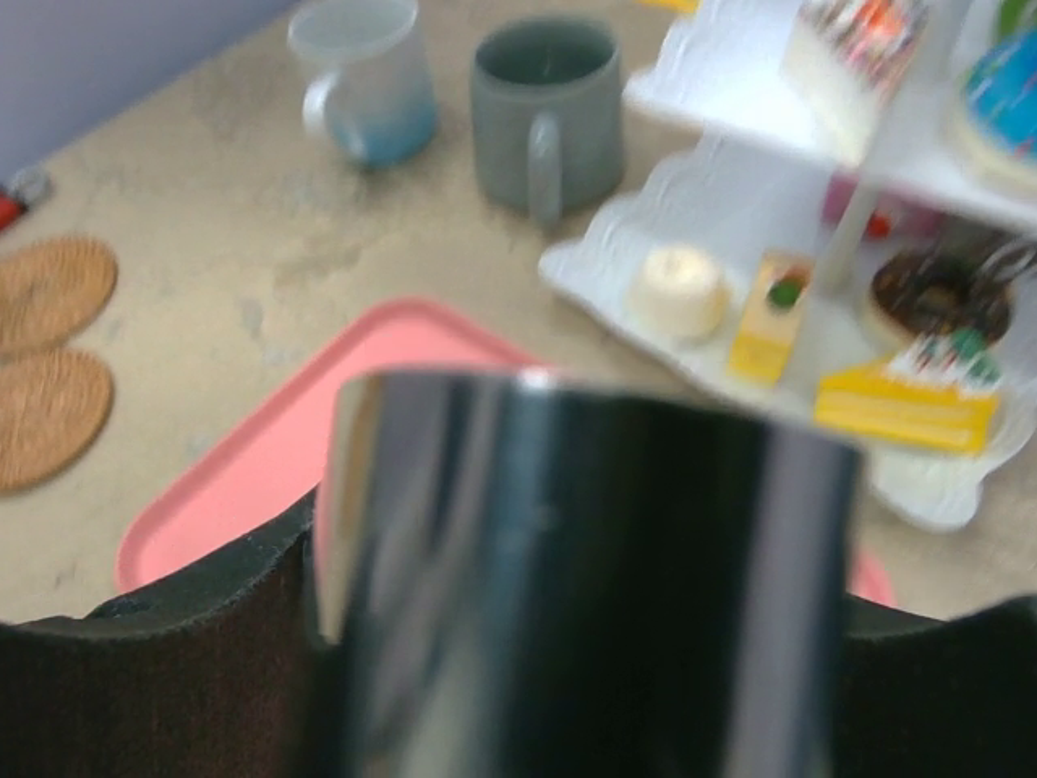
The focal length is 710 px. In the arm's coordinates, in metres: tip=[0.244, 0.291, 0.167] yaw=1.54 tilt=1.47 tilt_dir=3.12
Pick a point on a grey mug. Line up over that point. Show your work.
Grey mug: at (546, 64)
Going straight down, the gripper lands at: (534, 662)
Error right in the picture ~ 0.023 m
Error up in the picture ~ 0.365 m
Picture right, in the arm's axes = (cos(yaw), sin(yaw)) = (cos(1.54), sin(1.54)) = (0.031, 1.000)
Picture up, in the arm's axes = (-sin(yaw), cos(yaw)) = (-1.000, 0.031)
Move = error right * picture right + error up * picture up = 0.023 * (0.031, 1.000) + 0.365 * (-1.000, 0.031) = (-0.364, 0.034) m
Goal = tip + move = (0.244, 0.291) + (-0.364, 0.034) = (-0.120, 0.325) m
Length of the move = sqrt((-0.364)**2 + 0.034**2) = 0.366 m
Already lined up (within 0.02 m)? 0.366 >= 0.02, so no
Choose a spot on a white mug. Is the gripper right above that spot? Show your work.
White mug: at (365, 101)
Going straight down, the gripper lands at: (534, 662)
Error right in the picture ~ -0.097 m
Error up in the picture ~ 0.343 m
Picture right, in the arm's axes = (cos(yaw), sin(yaw)) = (cos(1.54), sin(1.54)) = (0.031, 1.000)
Picture up, in the arm's axes = (-sin(yaw), cos(yaw)) = (-1.000, 0.031)
Move = error right * picture right + error up * picture up = -0.097 * (0.031, 1.000) + 0.343 * (-1.000, 0.031) = (-0.346, -0.086) m
Goal = tip + move = (0.244, 0.291) + (-0.346, -0.086) = (-0.102, 0.205) m
Length of the move = sqrt((-0.346)**2 + (-0.086)**2) = 0.357 m
Lined up (within 0.02 m)? 0.357 >= 0.02, so no
